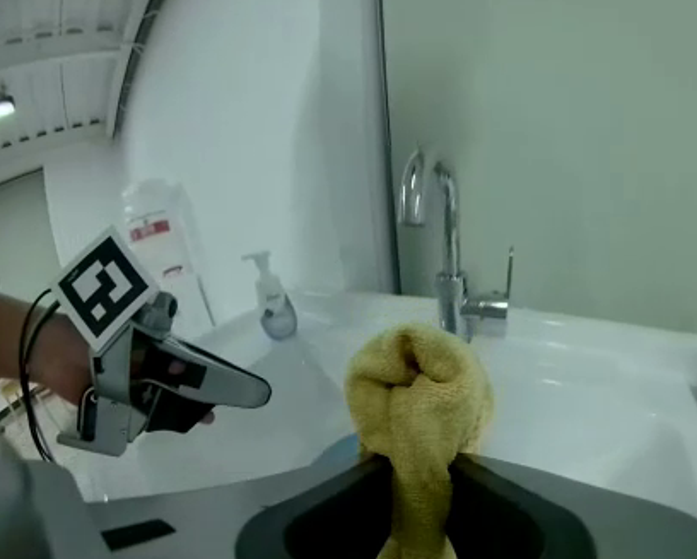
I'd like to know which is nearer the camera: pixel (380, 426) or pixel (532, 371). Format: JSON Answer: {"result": "pixel (380, 426)"}
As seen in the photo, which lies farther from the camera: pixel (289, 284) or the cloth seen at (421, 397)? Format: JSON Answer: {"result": "pixel (289, 284)"}
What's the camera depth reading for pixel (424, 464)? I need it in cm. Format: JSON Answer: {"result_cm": 7.7}
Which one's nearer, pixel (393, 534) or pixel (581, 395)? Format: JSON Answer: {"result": "pixel (393, 534)"}
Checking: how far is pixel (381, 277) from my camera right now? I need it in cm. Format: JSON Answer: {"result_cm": 65.3}
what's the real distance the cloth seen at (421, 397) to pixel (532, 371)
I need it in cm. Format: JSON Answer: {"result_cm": 26.8}
